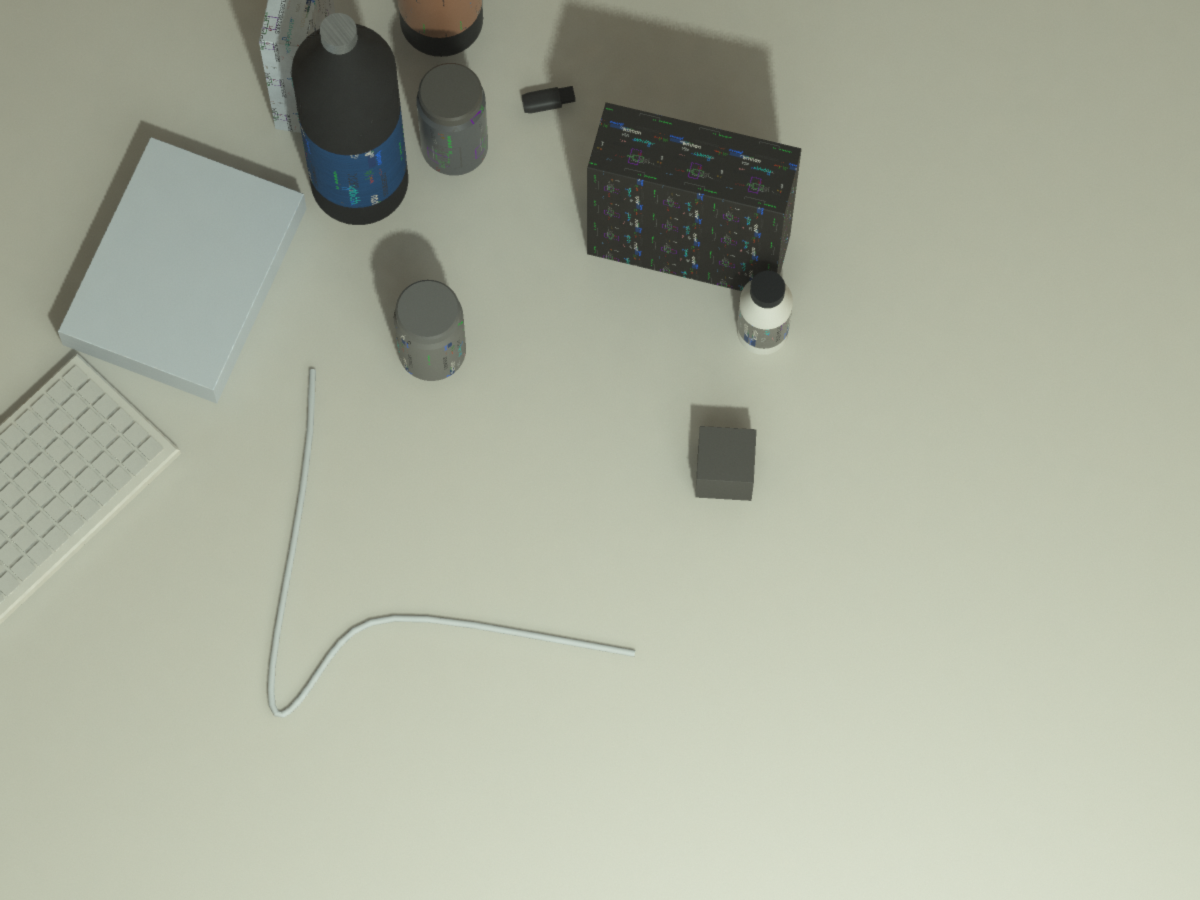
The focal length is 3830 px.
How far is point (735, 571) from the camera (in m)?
3.310
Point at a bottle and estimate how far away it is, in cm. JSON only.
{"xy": [351, 121], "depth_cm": 320.4}
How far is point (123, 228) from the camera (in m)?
3.376
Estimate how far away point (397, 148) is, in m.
3.318
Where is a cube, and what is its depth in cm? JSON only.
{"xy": [725, 463], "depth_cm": 329.1}
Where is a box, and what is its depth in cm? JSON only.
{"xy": [689, 198], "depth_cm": 323.0}
